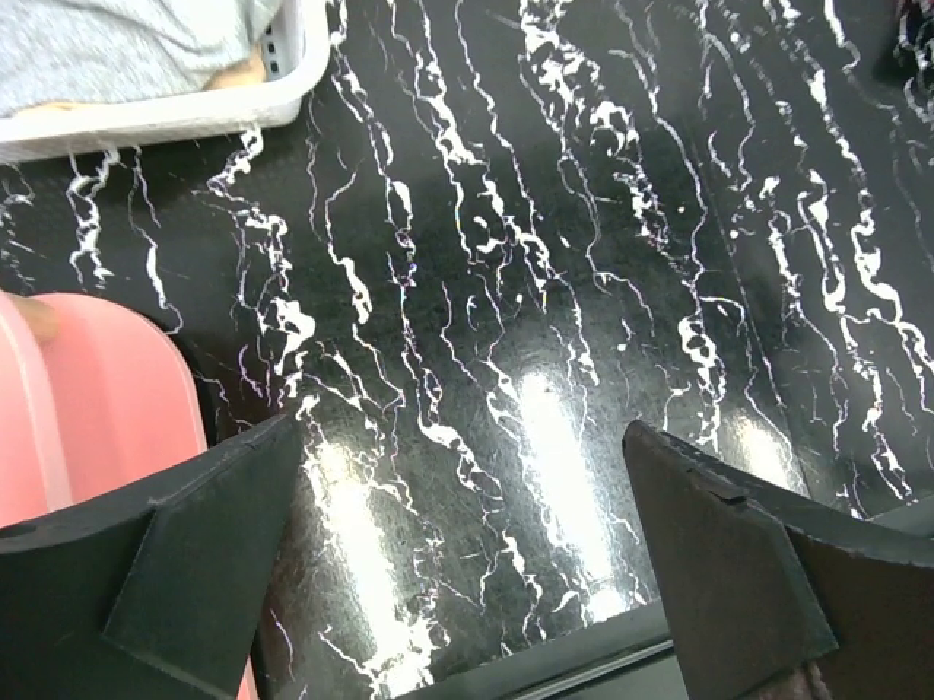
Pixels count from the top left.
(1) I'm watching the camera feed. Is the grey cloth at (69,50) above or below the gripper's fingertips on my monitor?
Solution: above
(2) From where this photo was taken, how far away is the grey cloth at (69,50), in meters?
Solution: 0.384
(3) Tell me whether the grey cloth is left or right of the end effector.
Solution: left
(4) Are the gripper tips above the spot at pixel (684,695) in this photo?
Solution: yes
